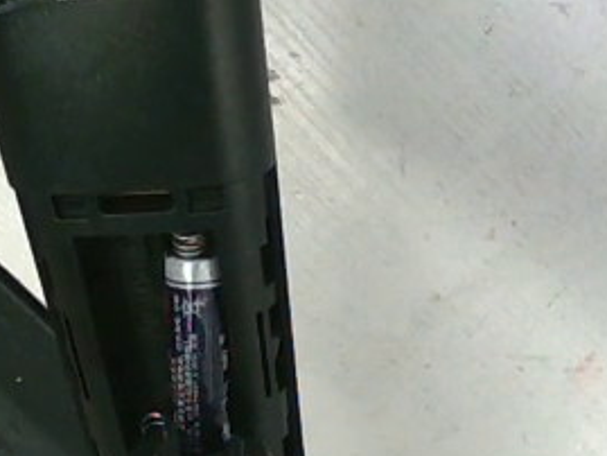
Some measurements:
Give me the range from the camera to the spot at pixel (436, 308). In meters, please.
0.295m

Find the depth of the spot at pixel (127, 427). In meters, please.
0.147m

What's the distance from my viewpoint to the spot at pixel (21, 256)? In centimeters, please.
31.4cm

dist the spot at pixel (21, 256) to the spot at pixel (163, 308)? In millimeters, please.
193mm

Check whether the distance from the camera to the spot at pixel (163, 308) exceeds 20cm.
no

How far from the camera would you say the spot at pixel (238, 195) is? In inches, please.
4.9in

